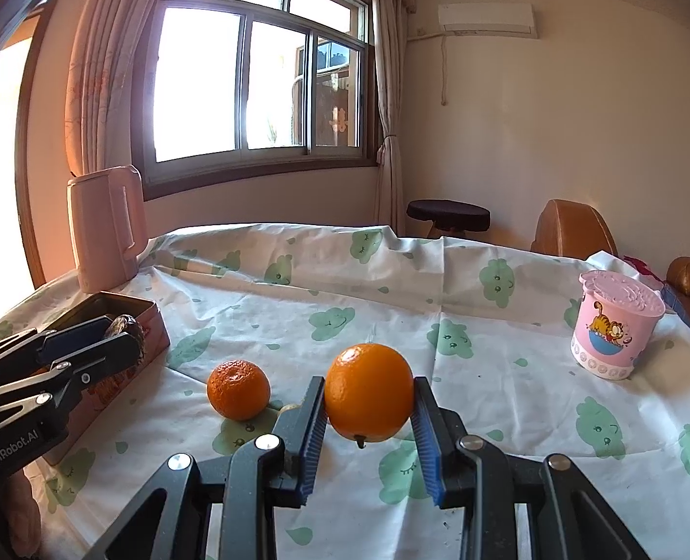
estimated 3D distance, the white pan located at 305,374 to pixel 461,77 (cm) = can't see any white pan
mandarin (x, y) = 239,389
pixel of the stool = 448,214
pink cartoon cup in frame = yes
